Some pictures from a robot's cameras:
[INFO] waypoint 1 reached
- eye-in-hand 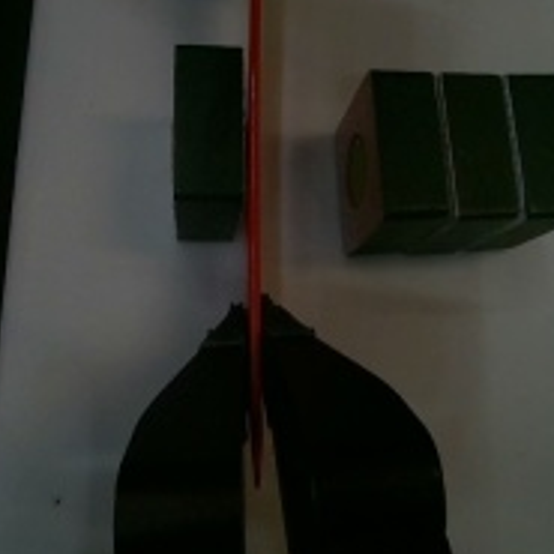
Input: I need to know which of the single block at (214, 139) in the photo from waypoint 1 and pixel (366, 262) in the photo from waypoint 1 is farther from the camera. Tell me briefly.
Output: Looks like pixel (366, 262) in the photo from waypoint 1.
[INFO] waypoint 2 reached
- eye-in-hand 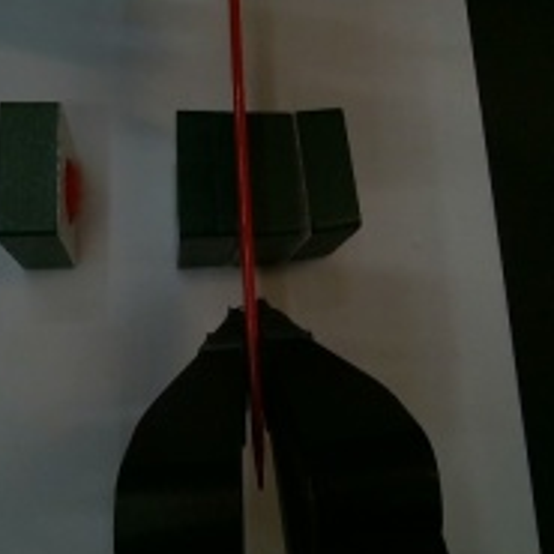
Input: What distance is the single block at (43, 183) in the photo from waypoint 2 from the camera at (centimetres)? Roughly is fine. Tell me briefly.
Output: Roughly 14 centimetres.
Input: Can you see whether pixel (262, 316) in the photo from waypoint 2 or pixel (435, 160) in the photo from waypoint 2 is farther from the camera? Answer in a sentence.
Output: That would be pixel (435, 160) in the photo from waypoint 2.
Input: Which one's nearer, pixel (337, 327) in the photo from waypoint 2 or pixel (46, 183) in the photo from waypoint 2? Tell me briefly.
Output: Pixel (46, 183) in the photo from waypoint 2, it seems.
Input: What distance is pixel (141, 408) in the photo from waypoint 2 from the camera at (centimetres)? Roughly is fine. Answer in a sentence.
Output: It's about 17 centimetres away.
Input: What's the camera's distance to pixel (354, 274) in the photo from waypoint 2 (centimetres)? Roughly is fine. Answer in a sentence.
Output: That's 20 centimetres.
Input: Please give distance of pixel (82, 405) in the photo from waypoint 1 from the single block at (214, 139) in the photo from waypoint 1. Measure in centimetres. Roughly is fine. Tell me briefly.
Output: Around 8 centimetres, point to point.
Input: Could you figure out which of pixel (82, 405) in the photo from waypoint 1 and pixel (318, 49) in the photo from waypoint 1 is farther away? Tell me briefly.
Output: Looks like pixel (318, 49) in the photo from waypoint 1.
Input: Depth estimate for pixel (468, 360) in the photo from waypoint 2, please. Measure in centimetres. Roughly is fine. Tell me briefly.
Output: Depth: 21 centimetres.
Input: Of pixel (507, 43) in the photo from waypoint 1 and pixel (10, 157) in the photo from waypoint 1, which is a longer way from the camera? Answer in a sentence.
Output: Pixel (507, 43) in the photo from waypoint 1, it's more distant.
